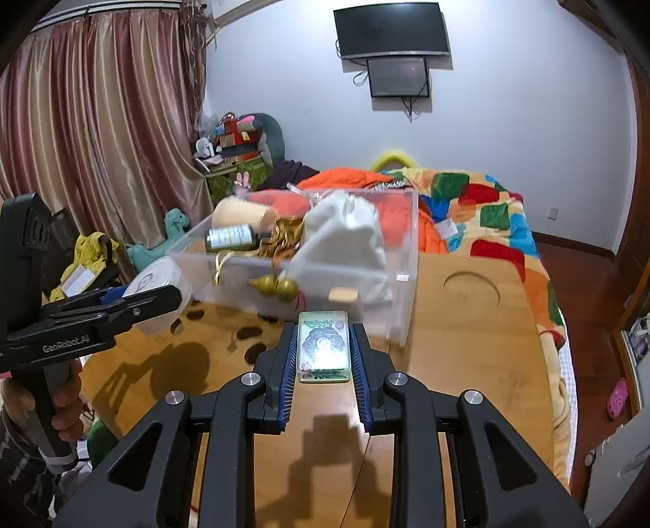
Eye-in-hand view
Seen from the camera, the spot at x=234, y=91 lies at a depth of 1.687 metres.
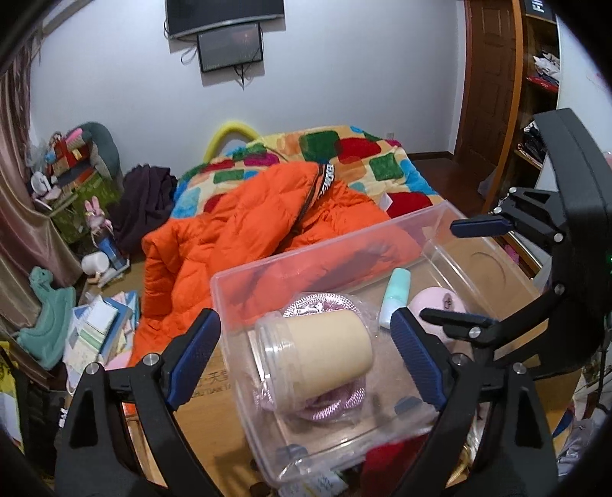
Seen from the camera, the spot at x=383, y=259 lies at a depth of 0.241 metres.
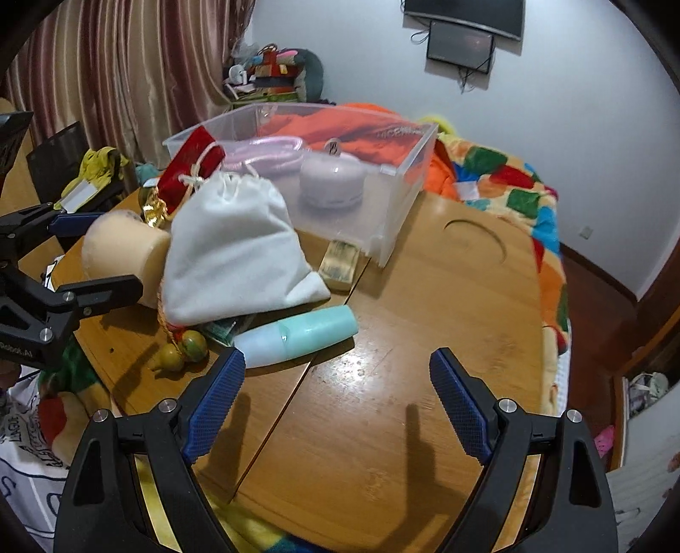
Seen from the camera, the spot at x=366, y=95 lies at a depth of 1.489 metres.
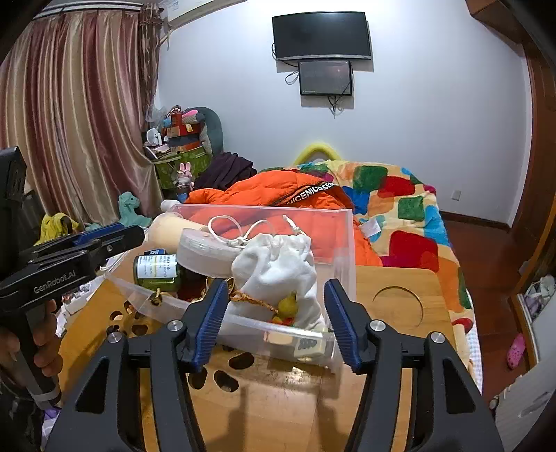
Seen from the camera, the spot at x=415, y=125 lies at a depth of 1.250 metres.
